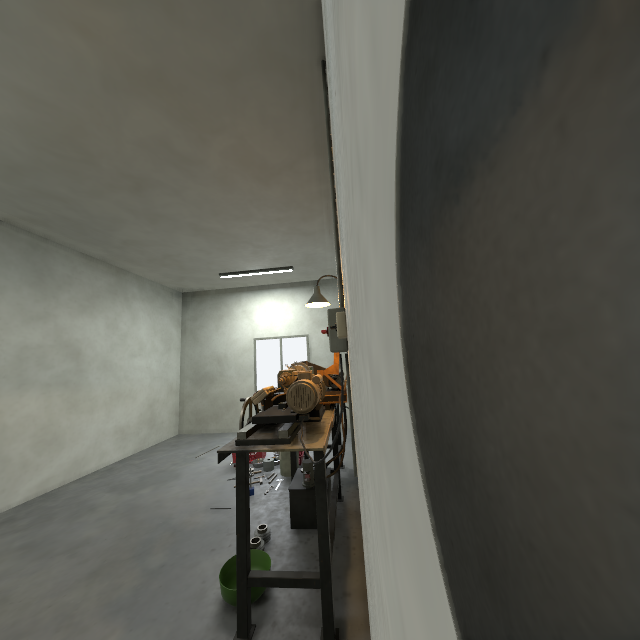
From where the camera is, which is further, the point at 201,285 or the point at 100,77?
the point at 201,285

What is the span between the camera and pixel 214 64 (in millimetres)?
1285

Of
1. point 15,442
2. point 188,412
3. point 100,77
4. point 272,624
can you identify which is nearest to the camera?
point 272,624

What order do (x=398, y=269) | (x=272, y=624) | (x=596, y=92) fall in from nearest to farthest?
1. (x=596, y=92)
2. (x=398, y=269)
3. (x=272, y=624)

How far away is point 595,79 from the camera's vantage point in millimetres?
98

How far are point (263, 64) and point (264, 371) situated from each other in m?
4.099

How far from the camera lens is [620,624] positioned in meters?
0.105

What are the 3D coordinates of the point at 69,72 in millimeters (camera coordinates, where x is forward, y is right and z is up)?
(1282, -1273, 1258)

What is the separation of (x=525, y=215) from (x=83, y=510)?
11.495 ft

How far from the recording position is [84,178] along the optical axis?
6.490 feet

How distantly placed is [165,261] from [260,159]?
2.452 m

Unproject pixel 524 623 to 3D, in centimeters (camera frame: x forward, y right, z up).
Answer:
(17.0, 13.8, -20.4)

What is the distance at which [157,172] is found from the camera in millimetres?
1963

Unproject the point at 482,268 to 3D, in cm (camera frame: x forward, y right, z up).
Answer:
(18.7, 12.1, 3.8)

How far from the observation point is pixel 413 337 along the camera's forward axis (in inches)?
15.55

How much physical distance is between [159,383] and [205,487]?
2.448 meters

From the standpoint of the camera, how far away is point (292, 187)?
2.224 meters

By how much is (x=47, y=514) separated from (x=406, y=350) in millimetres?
3492

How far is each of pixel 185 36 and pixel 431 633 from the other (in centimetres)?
187.5

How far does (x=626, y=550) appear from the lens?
10.0 cm

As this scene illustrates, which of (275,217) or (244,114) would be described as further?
(275,217)

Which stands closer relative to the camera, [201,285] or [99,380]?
[99,380]

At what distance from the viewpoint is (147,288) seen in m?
4.185
